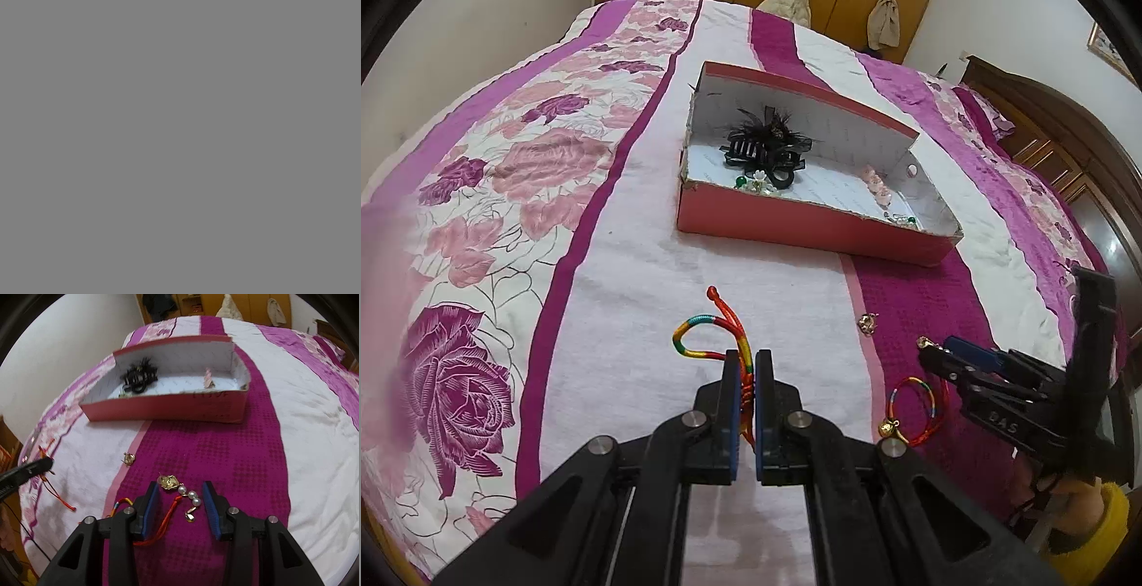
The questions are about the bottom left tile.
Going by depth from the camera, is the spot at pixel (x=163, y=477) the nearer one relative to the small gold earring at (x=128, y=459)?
Yes
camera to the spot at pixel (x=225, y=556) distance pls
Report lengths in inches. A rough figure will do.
3 in
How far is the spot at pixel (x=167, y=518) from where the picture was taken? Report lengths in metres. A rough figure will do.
0.11 m
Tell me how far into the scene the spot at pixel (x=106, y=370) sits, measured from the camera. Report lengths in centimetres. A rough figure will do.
40 cm
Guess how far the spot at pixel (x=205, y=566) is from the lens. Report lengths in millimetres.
83 mm
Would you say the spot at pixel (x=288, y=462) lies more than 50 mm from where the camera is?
Yes
